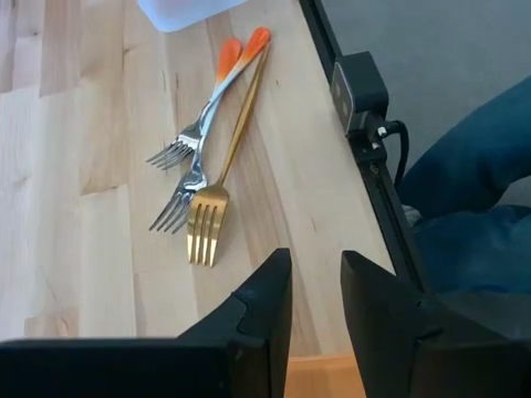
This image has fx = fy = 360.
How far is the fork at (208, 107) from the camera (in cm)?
33.5
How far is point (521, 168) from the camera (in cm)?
61.0
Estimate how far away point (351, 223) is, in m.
0.259
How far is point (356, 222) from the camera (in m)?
0.259
